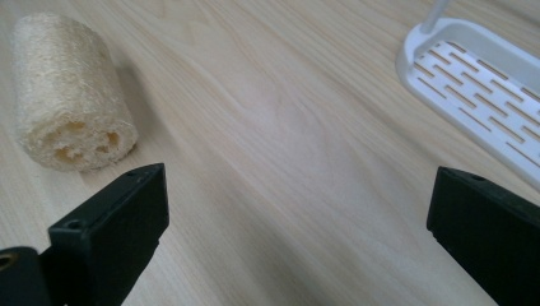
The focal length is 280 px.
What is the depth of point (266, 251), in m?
0.138
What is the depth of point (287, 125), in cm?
17.1
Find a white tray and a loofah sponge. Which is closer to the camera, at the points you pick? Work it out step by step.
White tray: pixel (478, 70), depth ≈ 18.5 cm
Loofah sponge: pixel (68, 92), depth ≈ 12.5 cm
Compare the depths: 12.5 < 18.5
Closer to the camera: loofah sponge
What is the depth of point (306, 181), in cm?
15.5
